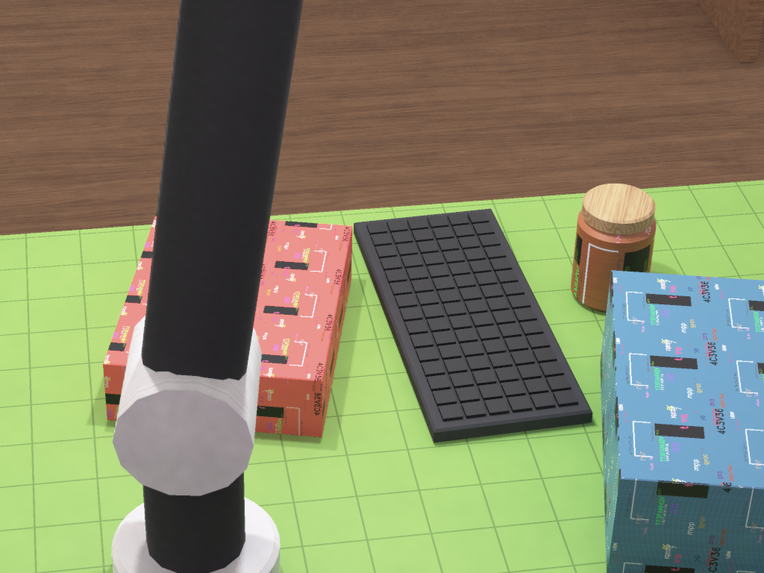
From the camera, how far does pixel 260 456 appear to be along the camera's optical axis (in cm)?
143.5

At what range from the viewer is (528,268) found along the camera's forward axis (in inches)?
65.05

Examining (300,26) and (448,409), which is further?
(300,26)

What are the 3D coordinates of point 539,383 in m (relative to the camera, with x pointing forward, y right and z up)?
(1.491, 0.127, -0.078)

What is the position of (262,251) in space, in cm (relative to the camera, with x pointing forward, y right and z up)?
(115.2, -7.5, 2.2)

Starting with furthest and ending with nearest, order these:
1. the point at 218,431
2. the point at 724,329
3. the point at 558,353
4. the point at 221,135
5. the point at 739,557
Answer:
the point at 558,353 → the point at 724,329 → the point at 739,557 → the point at 218,431 → the point at 221,135

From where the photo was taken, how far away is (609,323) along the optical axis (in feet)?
4.820

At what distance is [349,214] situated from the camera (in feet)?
5.629

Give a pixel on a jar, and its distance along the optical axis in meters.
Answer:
(611, 239), 1.552 meters

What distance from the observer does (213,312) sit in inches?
45.21

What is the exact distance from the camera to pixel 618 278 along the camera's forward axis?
58.07 inches

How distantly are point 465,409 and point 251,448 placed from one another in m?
0.307

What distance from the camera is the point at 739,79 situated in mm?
3691

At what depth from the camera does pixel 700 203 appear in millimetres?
1747

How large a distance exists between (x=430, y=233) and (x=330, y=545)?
396mm

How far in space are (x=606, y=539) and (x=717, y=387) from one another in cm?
13.9

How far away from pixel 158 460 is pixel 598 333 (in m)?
0.506
